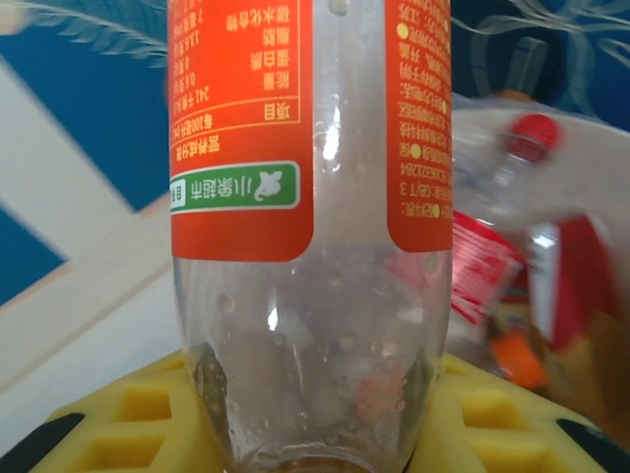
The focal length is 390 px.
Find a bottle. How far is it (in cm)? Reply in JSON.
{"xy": [311, 191], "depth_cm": 6.1}
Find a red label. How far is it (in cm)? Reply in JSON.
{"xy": [239, 53], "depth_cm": 6.3}
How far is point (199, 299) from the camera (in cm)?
6.7
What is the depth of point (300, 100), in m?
0.061
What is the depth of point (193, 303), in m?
0.068
